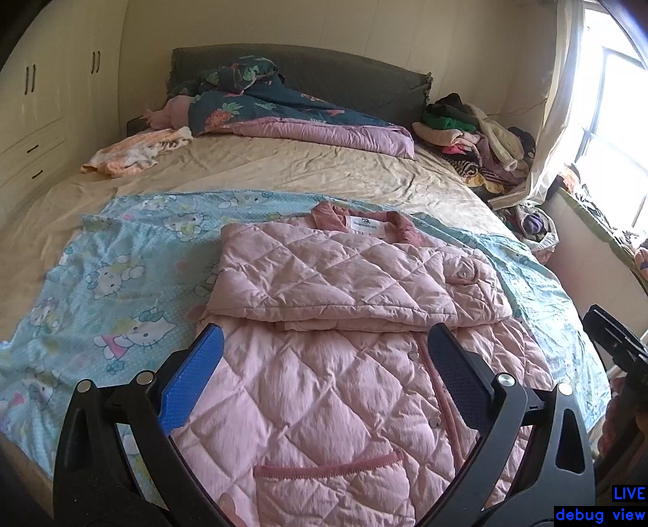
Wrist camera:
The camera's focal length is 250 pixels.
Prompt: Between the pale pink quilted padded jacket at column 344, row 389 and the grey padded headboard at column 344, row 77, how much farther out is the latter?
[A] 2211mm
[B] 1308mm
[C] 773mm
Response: B

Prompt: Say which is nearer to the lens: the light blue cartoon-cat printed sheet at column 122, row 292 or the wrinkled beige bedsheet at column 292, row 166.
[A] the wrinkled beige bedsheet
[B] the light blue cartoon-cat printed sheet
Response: B

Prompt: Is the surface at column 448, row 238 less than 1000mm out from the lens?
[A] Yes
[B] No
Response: A

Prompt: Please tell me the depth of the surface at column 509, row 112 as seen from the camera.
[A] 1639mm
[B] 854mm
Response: A

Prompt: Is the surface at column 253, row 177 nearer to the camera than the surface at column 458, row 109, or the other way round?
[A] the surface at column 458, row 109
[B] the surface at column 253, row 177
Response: B

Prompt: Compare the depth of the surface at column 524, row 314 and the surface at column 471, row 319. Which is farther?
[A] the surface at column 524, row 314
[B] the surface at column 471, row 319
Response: A

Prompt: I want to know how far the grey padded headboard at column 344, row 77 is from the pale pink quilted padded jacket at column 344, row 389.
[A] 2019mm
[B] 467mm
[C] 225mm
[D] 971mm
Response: A

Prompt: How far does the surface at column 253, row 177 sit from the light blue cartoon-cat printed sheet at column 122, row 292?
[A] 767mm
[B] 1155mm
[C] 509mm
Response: C

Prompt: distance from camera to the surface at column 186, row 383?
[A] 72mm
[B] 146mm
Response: A

